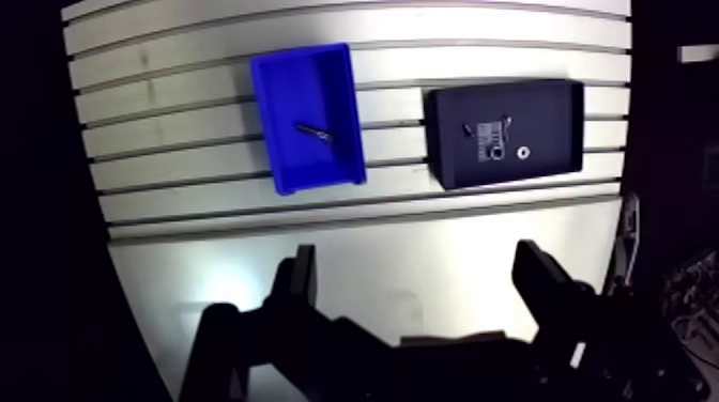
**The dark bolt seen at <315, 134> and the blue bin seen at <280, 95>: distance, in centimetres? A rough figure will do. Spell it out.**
Six centimetres.

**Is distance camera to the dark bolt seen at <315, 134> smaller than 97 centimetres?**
Yes.

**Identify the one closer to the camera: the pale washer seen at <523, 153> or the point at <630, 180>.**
The pale washer seen at <523, 153>.

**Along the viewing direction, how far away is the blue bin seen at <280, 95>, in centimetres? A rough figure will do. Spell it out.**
Forty-eight centimetres.

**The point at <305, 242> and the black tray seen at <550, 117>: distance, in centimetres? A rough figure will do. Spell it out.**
Thirty-seven centimetres.

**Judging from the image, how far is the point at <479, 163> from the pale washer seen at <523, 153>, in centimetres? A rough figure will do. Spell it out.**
Seven centimetres.

